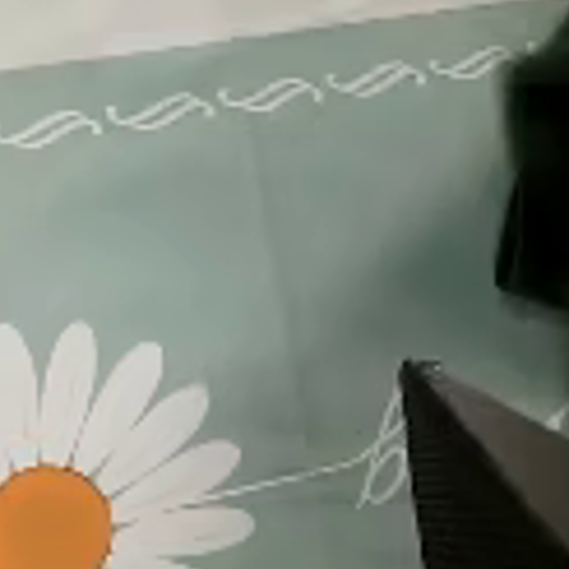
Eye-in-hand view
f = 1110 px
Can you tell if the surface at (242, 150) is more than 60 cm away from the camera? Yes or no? no
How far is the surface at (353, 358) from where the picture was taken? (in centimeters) 33.6 cm
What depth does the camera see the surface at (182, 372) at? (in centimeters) 32.0 cm
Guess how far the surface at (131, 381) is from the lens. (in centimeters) 31.5 cm
